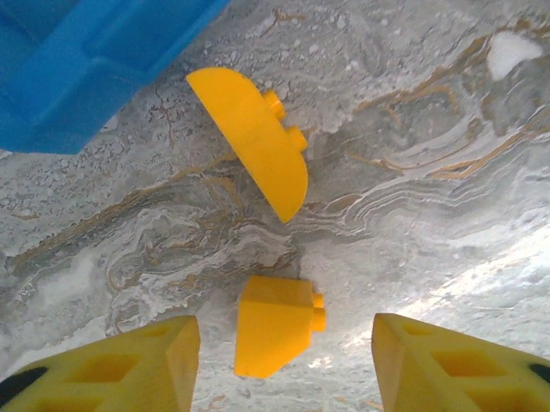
**Work out how far point (352, 235) is from point (91, 339). [m] No need to be exact. Tell me briefly.**
roughly 0.14 m

**depth from camera for point (91, 339)
[m] No need to be exact. Tell me briefly.**
About 0.17 m from the camera.

**For this image, determine the depth of point (473, 143). [m] No need to be exact. Tell me briefly.**
Its depth is about 0.15 m.

**i need the depth for point (396, 306)
[m] No need to be exact. Tell me briefly.**
It's roughly 0.16 m from the lens.

**Distance of point (23, 155) from camera < 0.09 m? (yes/no)**
no

**Please tell me the depth of point (333, 348) as seen from the camera. [m] No need to be exact. Tell me briefly.**
About 0.16 m.

**At what distance from the camera does point (352, 235) appear (m)? No need to be exact. Tell me briefly.**
It's roughly 0.15 m from the lens.

